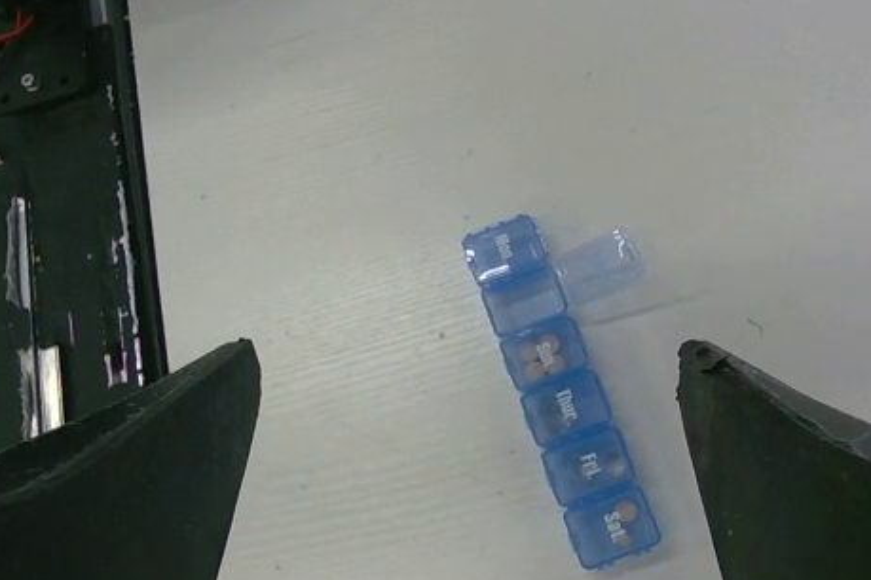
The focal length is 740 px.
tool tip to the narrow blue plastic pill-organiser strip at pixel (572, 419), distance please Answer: Roughly 8.2 in.
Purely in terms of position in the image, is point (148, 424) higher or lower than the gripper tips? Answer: Lower.
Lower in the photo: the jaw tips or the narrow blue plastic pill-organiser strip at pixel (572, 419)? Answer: The narrow blue plastic pill-organiser strip at pixel (572, 419).
